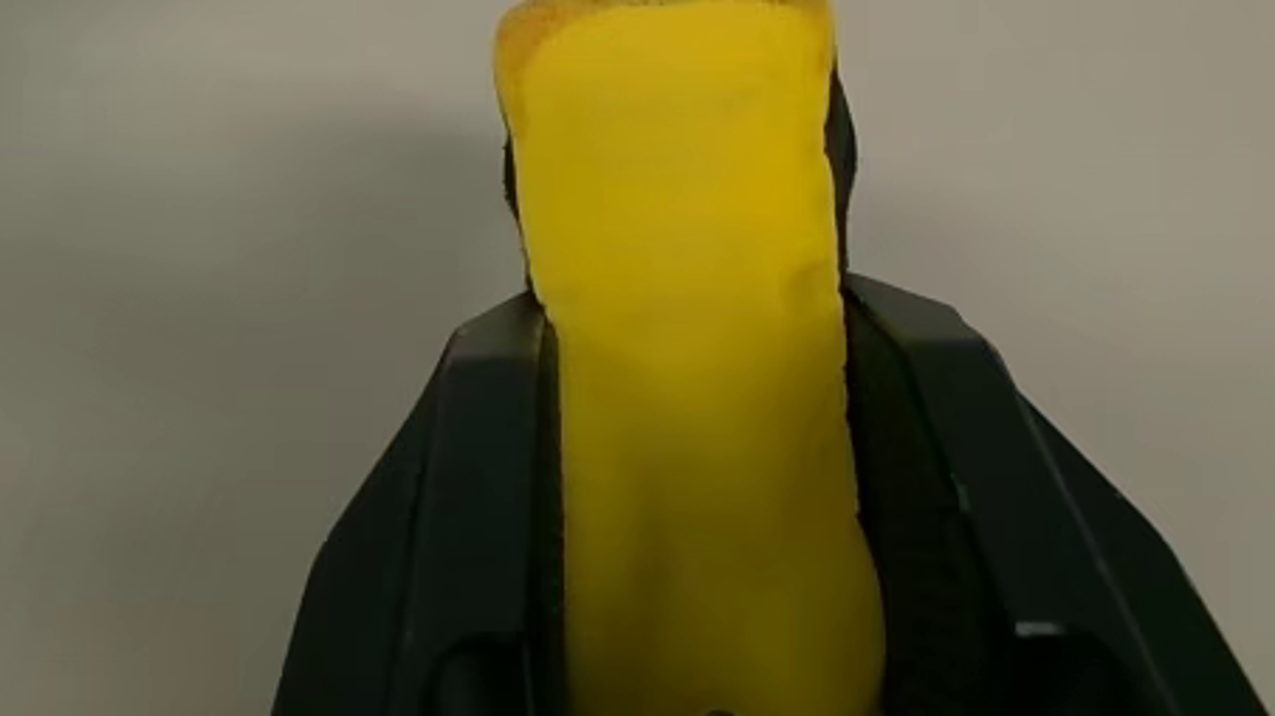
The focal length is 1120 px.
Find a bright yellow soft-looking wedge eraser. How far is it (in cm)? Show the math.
Pixel: (675, 195)
Opposite edges: (660, 0), (720, 713)
Size in the image = √((720 - 660)² + (713 - 0)²) = 716 px
Real size ≈ 5.9 cm
Depth = focal length × real size / size in the image = 1120 × 5.9 / 716 = 9.2 cm
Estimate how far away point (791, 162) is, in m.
0.093
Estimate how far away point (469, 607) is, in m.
0.062
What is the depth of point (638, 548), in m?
0.081
